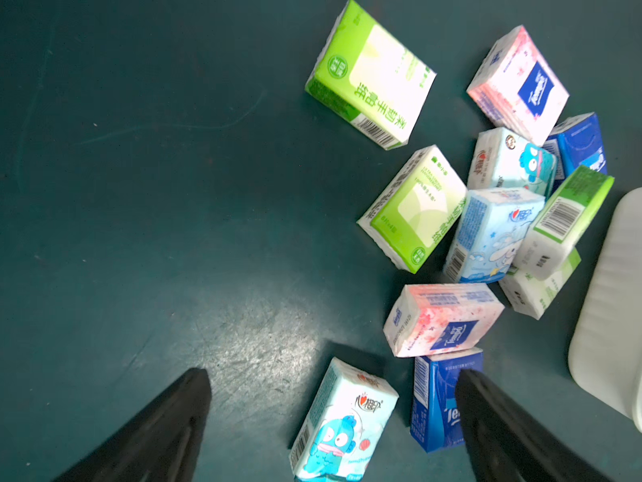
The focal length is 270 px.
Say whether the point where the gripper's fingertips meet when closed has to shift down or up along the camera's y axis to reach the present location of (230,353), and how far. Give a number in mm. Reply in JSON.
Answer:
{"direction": "down", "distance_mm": 22}

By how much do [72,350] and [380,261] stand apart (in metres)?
0.199

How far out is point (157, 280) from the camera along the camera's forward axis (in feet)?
0.557

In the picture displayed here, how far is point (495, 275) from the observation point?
0.209 m

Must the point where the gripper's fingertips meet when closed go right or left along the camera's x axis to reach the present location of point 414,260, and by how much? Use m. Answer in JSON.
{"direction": "right", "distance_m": 0.061}

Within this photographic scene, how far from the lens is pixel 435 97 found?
20.6 centimetres

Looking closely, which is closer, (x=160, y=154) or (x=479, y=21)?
(x=160, y=154)

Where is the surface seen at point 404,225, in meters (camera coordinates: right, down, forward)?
(0.058, -0.010, 0.181)

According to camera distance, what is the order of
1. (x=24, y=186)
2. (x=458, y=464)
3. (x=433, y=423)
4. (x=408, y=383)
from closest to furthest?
1. (x=24, y=186)
2. (x=433, y=423)
3. (x=408, y=383)
4. (x=458, y=464)

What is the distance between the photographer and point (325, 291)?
0.655 ft

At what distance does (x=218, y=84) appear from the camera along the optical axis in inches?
6.55

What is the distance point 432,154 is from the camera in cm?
18.4

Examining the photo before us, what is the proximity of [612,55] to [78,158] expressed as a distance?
459mm

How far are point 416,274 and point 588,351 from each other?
19.0 centimetres

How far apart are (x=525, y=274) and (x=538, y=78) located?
0.478ft

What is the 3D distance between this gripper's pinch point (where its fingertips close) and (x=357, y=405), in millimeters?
110

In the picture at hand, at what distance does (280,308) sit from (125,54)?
0.546 feet

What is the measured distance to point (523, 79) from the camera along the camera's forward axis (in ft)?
0.635

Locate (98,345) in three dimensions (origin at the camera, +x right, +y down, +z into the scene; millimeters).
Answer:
(-129, 57, 165)

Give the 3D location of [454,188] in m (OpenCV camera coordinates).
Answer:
(0.096, -0.036, 0.189)

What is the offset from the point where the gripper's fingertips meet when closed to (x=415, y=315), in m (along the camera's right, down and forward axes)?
(0.057, -0.003, 0.079)

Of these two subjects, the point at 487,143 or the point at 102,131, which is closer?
the point at 102,131

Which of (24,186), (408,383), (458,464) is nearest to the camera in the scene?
(24,186)

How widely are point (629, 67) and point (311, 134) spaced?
1.170 feet

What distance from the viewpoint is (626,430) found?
1.074 feet

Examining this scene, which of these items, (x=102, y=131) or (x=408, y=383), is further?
(x=408, y=383)

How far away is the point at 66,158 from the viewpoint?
5.97 inches
